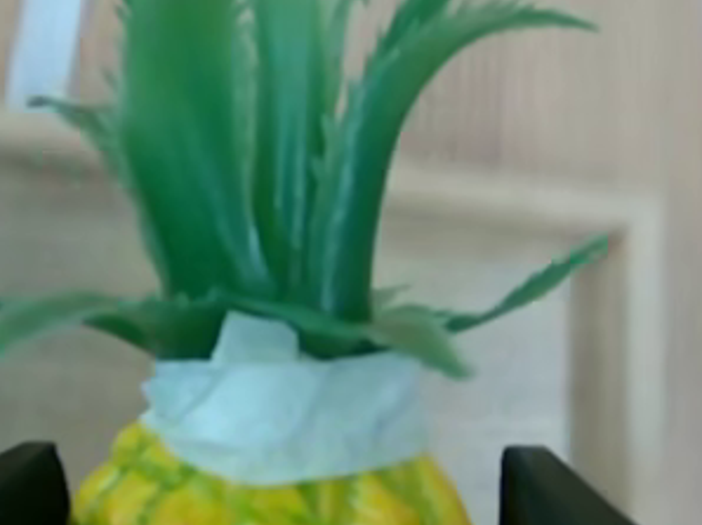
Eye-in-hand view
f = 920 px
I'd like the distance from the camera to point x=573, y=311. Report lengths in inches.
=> 7.0
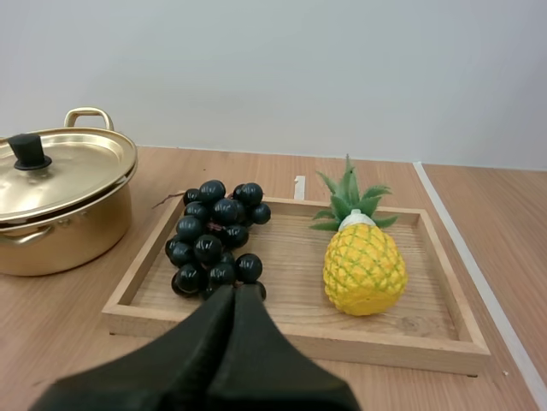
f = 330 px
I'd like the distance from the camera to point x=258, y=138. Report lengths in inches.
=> 18.9
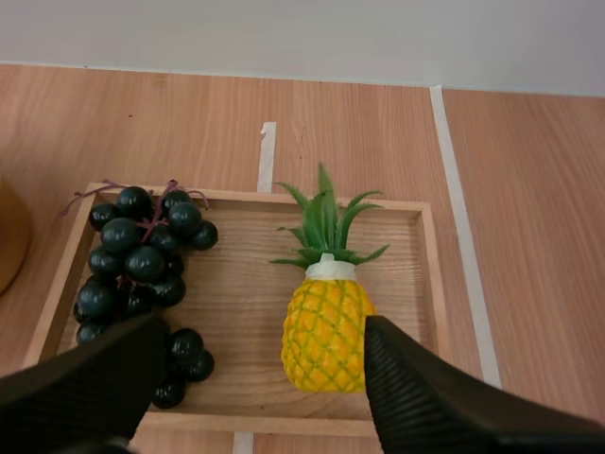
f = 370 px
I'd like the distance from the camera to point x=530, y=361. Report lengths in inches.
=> 10.0
